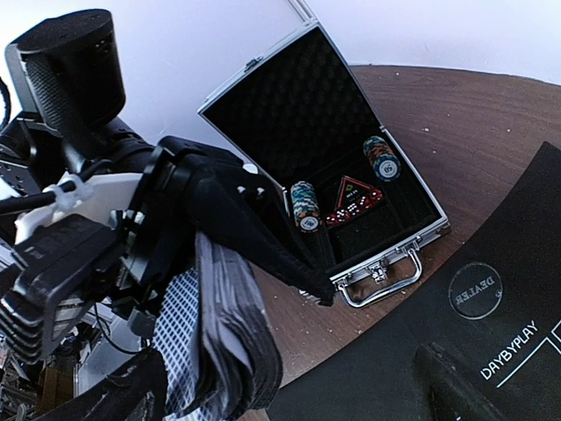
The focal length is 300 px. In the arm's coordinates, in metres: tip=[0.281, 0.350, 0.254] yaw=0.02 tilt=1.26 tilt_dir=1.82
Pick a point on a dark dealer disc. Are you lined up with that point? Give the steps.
Dark dealer disc: at (476, 285)
Going straight down, the gripper lands at: (289, 368)
Gap right in the picture ≈ 0.082 m
Gap up in the picture ≈ 0.100 m
Picture right, in the arm's axes = (cos(yaw), sin(yaw)) = (cos(0.02), sin(0.02)) = (1.000, 0.020)
Picture up, in the arm's axes = (-sin(yaw), cos(yaw)) = (-0.020, 1.000)
Move = gap right * picture right + gap up * picture up = 0.082 * (1.000, 0.020) + 0.100 * (-0.020, 1.000) = (0.080, 0.102) m
Goal = tip + move = (0.281, 0.350) + (0.080, 0.102) = (0.361, 0.452) m
Length of the move = sqrt(0.080^2 + 0.102^2) = 0.130 m
Lined up (within 0.02 m)? 0.130 >= 0.02, so no
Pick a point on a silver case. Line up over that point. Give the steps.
Silver case: at (374, 267)
Going straight down, the gripper lands at: (289, 368)
Gap right in the picture ≈ -0.021 m (as if seen from straight overhead; perspective puts the point's pixel right of the landing spot)
Gap up in the picture ≈ 0.159 m
Picture right, in the arm's axes = (cos(yaw), sin(yaw)) = (cos(0.02), sin(0.02)) = (1.000, 0.020)
Picture up, in the arm's axes = (-sin(yaw), cos(yaw)) = (-0.020, 1.000)
Move = gap right * picture right + gap up * picture up = -0.021 * (1.000, 0.020) + 0.159 * (-0.020, 1.000) = (-0.024, 0.159) m
Goal = tip + move = (0.281, 0.350) + (-0.024, 0.159) = (0.257, 0.509) m
Length of the move = sqrt((-0.024)^2 + 0.159^2) = 0.161 m
Lined up before the move (within 0.02 m)? 0.161 >= 0.02, so no
